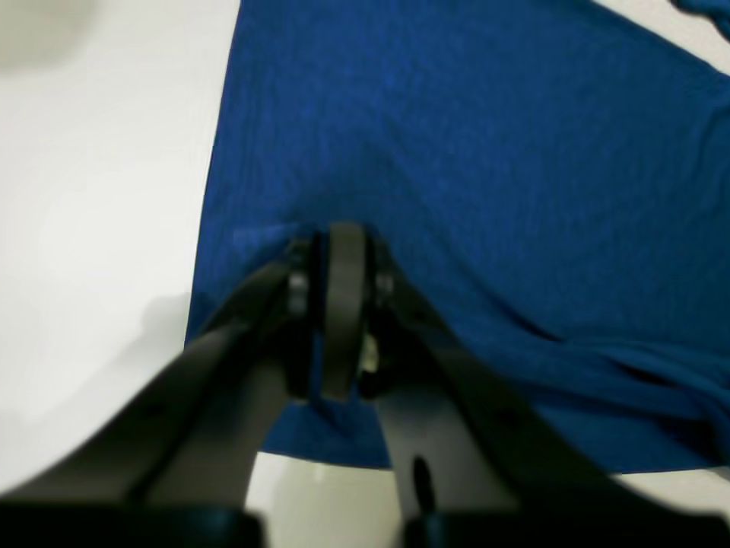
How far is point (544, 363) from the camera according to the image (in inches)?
9.88

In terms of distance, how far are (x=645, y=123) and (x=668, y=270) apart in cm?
11.5

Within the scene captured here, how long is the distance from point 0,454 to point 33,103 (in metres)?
0.16

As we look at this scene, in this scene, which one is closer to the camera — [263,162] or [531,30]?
[263,162]

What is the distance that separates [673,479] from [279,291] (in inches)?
12.46

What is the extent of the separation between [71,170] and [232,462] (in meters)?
0.19

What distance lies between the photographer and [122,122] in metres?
0.20

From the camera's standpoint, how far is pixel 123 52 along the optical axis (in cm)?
21.1

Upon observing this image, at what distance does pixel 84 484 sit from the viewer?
0.153 ft

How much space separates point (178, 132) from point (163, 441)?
20.1cm

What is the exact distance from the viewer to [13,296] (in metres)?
0.17

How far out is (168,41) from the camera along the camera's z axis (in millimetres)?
221

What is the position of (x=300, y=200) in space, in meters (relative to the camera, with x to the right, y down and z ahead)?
(-0.036, -0.040, 0.227)

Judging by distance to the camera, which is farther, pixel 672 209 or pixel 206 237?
pixel 672 209

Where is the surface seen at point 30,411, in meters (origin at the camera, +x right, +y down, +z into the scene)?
(-0.145, 0.059, 0.168)

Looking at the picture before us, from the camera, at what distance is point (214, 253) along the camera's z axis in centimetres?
20.7

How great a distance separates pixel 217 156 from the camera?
8.52 inches

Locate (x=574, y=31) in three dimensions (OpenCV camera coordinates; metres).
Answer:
(0.159, -0.185, 0.326)

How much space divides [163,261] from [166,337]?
0.04 m

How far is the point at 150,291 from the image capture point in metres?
0.20
